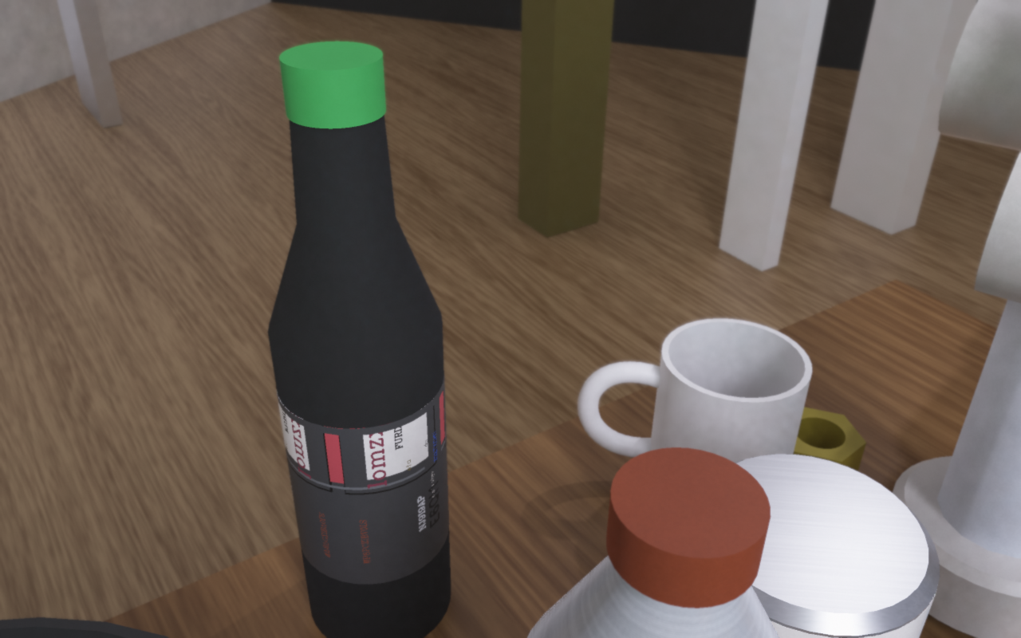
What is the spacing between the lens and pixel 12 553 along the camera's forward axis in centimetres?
120.9

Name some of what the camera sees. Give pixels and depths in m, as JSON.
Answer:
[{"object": "mug", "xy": [704, 412], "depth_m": 0.392}]

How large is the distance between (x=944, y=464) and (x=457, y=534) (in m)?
0.224

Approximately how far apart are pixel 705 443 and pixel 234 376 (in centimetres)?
128.3

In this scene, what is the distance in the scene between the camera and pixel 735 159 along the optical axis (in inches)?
72.97

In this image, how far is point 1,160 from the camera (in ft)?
7.682

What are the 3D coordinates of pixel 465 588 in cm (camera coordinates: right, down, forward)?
(-1.9, 11.7, 39.3)

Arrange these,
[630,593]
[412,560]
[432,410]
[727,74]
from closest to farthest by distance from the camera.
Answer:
[630,593] → [432,410] → [412,560] → [727,74]

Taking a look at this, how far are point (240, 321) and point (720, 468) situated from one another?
1617 millimetres

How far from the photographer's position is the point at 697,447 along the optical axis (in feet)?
1.323

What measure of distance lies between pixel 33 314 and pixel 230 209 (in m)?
0.531

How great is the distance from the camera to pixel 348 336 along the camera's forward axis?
0.288 meters

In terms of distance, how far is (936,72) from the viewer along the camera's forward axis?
1846 millimetres

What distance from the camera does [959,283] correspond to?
1.859 m

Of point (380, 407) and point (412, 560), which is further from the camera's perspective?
point (412, 560)

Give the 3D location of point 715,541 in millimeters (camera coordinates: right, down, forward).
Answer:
(37, 40, 163)

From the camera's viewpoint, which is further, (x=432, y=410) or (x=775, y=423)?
(x=775, y=423)

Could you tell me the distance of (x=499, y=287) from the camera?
1.822 m
